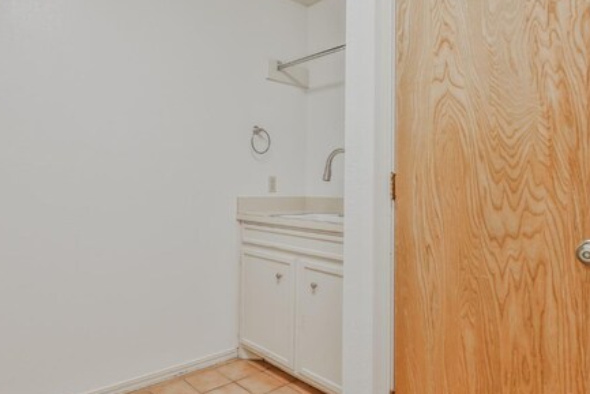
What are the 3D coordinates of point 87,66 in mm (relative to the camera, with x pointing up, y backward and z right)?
(709, -2040, -1123)

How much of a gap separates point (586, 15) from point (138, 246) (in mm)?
2188

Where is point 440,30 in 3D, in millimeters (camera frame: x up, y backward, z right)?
(561, -1336, 486)

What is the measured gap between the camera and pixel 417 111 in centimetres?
141

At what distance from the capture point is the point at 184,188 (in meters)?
2.45

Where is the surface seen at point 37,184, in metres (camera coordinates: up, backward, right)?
(0.06, -1.91, -1.29)

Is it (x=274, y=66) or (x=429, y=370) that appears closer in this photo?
(x=429, y=370)

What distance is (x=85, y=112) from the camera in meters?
2.04

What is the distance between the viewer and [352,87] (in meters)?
1.57

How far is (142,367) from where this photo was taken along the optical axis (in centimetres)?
230

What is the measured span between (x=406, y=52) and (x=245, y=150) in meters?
1.54

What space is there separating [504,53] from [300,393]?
76.7 inches

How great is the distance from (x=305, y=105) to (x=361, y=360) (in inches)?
81.7

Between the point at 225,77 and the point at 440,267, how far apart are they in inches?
74.3

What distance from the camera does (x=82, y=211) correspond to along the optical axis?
2.06 metres

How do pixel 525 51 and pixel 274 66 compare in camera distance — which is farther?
pixel 274 66

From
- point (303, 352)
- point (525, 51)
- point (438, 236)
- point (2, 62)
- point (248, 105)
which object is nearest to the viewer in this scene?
point (525, 51)

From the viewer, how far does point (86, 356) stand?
2.09 metres

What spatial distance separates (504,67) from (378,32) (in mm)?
472

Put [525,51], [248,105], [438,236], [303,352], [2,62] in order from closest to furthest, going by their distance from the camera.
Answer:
[525,51] → [438,236] → [2,62] → [303,352] → [248,105]

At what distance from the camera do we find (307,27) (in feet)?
10.3

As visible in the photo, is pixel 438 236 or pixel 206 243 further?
pixel 206 243

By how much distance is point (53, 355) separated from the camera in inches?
78.1
